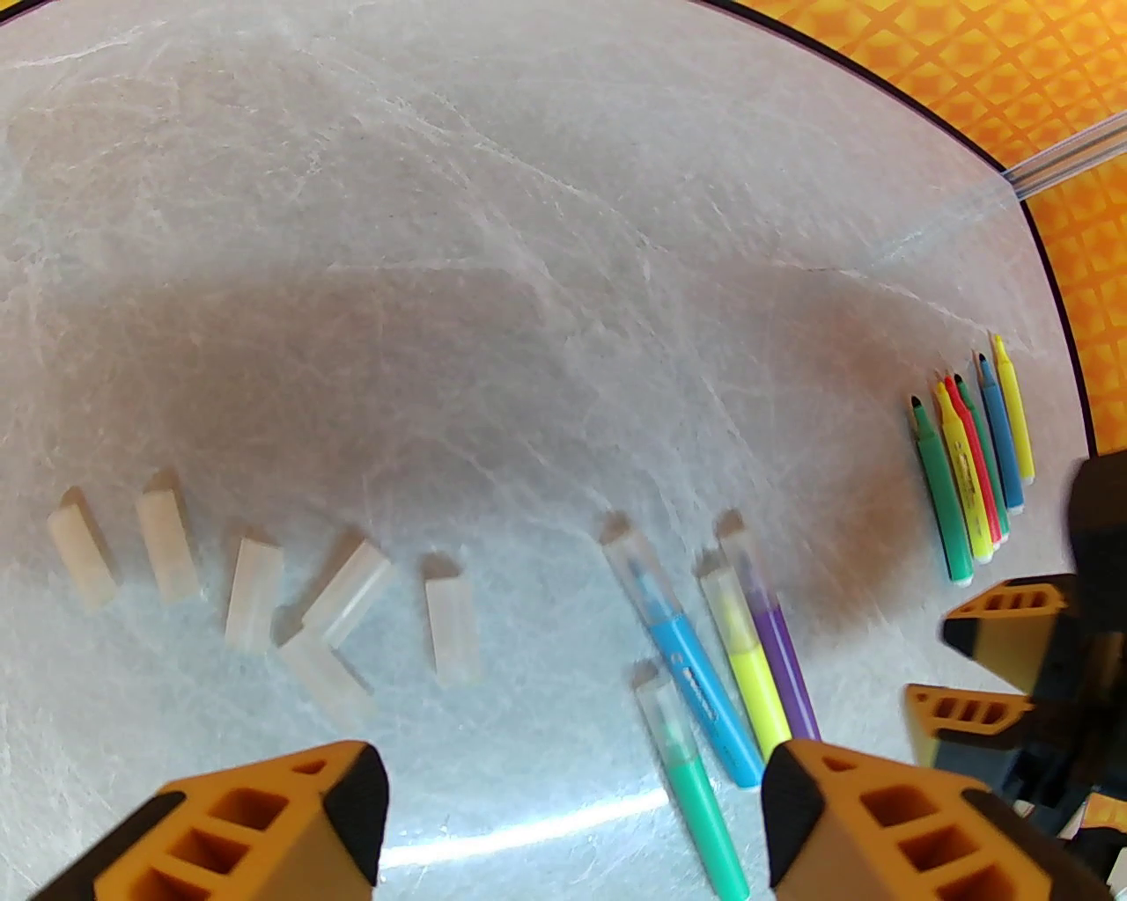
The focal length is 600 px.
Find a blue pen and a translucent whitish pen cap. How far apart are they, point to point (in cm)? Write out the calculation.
Blue pen: pixel (991, 395), depth: about 34.1 cm
Translucent whitish pen cap: pixel (631, 558), depth: about 21.6 cm
Gap across the image: about 30.4 cm
Depth gap = 34.1 - 21.6 = 12.5 cm
Straight-line distance = sqrt(gap across the image^2 + depth gap^2) = sqrt(30.4^2 + 12.5^2) = 32.9 cm
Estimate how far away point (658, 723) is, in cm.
21.5
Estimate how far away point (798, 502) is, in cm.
26.3
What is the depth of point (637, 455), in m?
0.235
